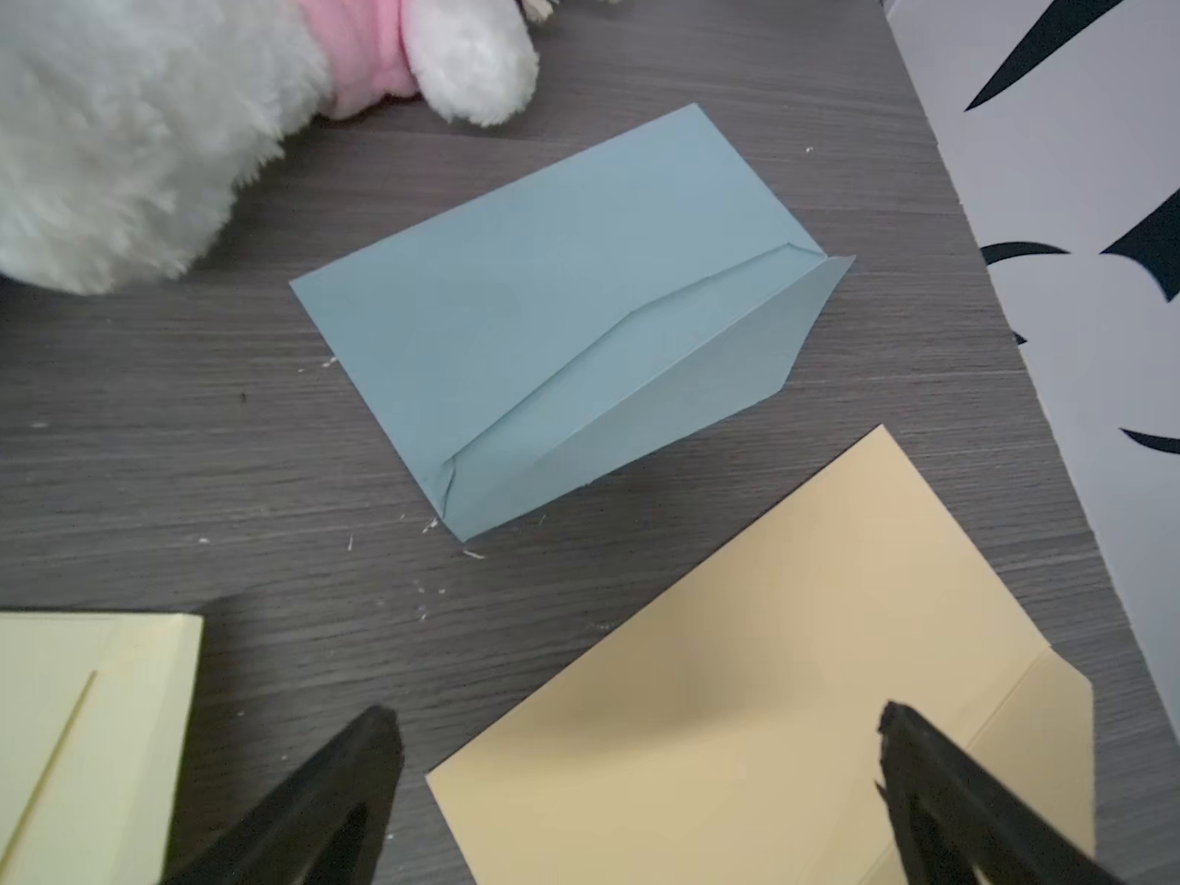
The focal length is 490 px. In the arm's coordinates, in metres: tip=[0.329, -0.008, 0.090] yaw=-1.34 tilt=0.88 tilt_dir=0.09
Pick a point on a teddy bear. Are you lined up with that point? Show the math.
Teddy bear: pixel (137, 105)
Going straight down, the gripper lands at: (613, 704)
Offset right in the image ≈ -0.137 m
Offset up in the image ≈ 0.136 m
Image right, in the arm's axes = (cos(yaw), sin(yaw)) = (cos(-1.34), sin(-1.34)) = (0.229, -0.973)
Image up, in the arm's axes = (-sin(yaw), cos(yaw)) = (0.973, 0.229)
Move = offset right × image right + offset up × image up = -0.137 × (0.229, -0.973) + 0.136 × (0.973, 0.229) = (0.101, 0.164) m
Goal = tip + move = (0.329, -0.008) + (0.101, 0.164) = (0.430, 0.156) m
Length of the move = √(0.101² + 0.164²) = 0.193 m
Lined up (within 0.02 m)? 0.193 ≥ 0.02, so no
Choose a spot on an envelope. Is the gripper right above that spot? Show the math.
Envelope: pixel (584, 315)
Going straight down, the gripper lands at: (613, 704)
Offset right in the image ≈ -0.018 m
Offset up in the image ≈ 0.141 m
Image right, in the arm's axes = (cos(yaw), sin(yaw)) = (cos(-1.34), sin(-1.34)) = (0.229, -0.973)
Image up, in the arm's axes = (-sin(yaw), cos(yaw)) = (0.973, 0.229)
Move = offset right × image right + offset up × image up = -0.018 × (0.229, -0.973) + 0.141 × (0.973, 0.229) = (0.133, 0.050) m
Goal = tip + move = (0.329, -0.008) + (0.133, 0.050) = (0.462, 0.042) m
Length of the move = √(0.133² + 0.050²) = 0.142 m
Lined up (within 0.02 m)? 0.142 ≥ 0.02, so no
